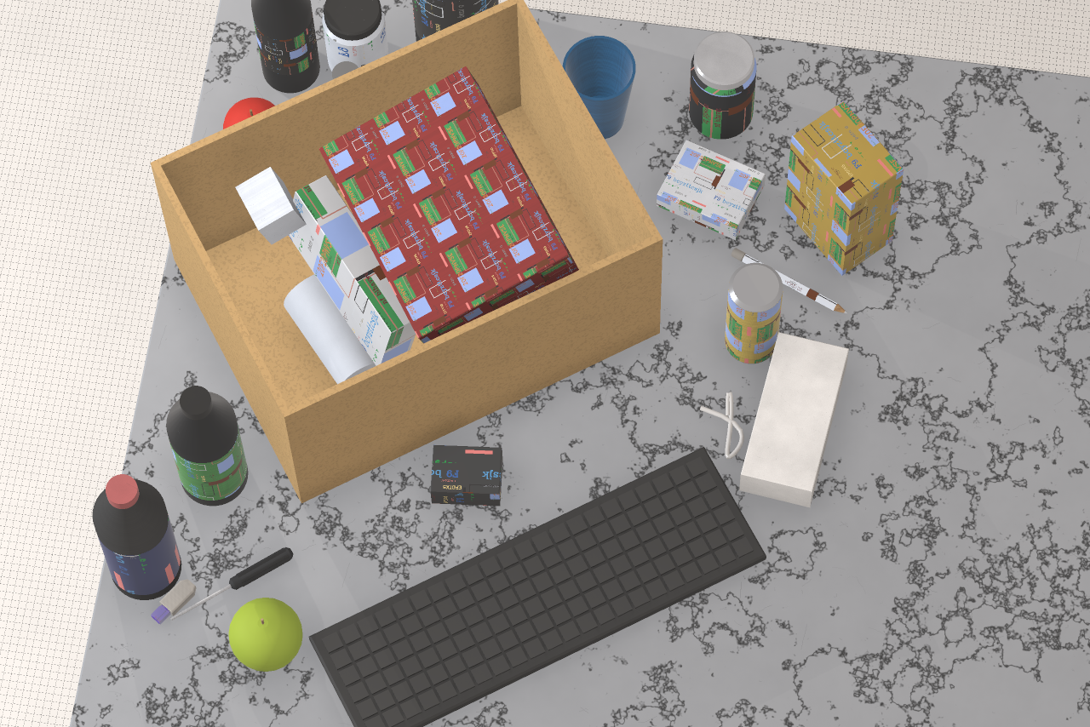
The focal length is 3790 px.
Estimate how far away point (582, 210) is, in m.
3.860
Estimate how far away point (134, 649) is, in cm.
368.5
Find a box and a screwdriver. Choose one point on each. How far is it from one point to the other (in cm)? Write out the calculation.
Box: pixel (350, 271), depth ≈ 366.1 cm
Screwdriver: pixel (249, 575), depth ≈ 370.1 cm
Gap in the image plane ≈ 31.2 cm
Depth gap = 370.1 - 366.1 = 4.0 cm
Distance = √(gap in the image plane² + depth gap²) = √(31.2² + 4.0²) = 31.5 cm
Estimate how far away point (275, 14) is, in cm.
378.7
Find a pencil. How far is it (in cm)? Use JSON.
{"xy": [793, 283], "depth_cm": 382.2}
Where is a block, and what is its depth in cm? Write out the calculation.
Location: (270, 205)
Opposite edges: (254, 176), (287, 235)
Apparent size = √((287 - 254)² + (235 - 176)²) = 68 px
True size ≈ 6.6 cm
Depth = focal length · true size / apparent size = 3790 · 6.6 / 68 = 367.9 cm
